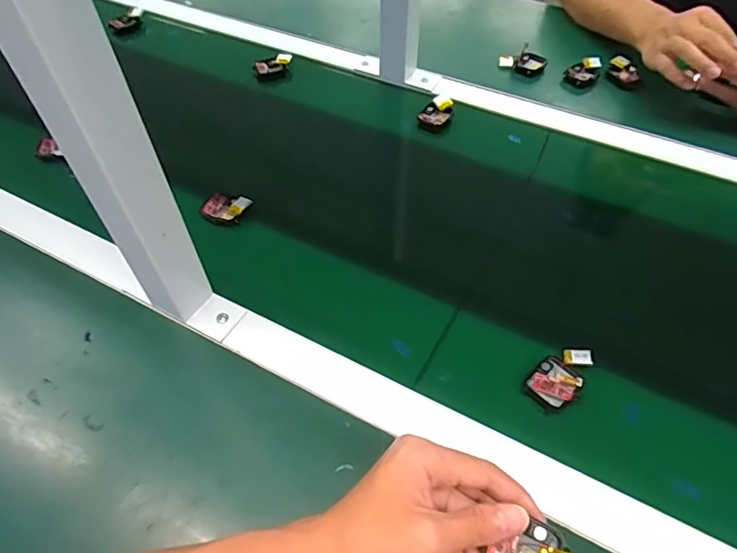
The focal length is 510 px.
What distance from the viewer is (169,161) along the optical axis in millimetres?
552

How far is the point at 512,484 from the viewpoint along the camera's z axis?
0.32 metres

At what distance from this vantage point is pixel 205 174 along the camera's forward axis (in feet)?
1.96

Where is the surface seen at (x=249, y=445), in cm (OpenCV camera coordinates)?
(-9.1, 12.9, 38.9)

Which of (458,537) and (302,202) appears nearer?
(458,537)

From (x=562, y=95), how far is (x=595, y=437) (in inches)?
18.96

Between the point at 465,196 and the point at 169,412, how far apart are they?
0.65 metres

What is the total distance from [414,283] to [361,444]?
0.61m

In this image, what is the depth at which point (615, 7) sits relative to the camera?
0.71 m

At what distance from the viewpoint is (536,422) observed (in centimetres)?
39.9

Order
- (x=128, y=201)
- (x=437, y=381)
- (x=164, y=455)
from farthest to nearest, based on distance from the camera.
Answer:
1. (x=437, y=381)
2. (x=164, y=455)
3. (x=128, y=201)

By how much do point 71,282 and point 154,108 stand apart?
7.41 inches

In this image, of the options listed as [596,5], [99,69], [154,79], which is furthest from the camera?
[596,5]

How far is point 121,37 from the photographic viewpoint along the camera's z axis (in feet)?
2.54

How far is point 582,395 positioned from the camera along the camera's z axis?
403 mm

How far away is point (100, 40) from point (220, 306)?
0.790 feet

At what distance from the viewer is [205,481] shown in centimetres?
37.2

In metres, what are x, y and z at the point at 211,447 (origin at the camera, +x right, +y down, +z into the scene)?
(-0.120, 0.130, 0.386)

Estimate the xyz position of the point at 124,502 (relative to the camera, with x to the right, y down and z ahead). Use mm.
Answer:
(-174, 161, 362)

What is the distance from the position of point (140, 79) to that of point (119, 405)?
29.9cm

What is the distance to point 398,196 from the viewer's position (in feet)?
2.87

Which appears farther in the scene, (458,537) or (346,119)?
(346,119)

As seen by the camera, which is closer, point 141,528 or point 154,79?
point 141,528
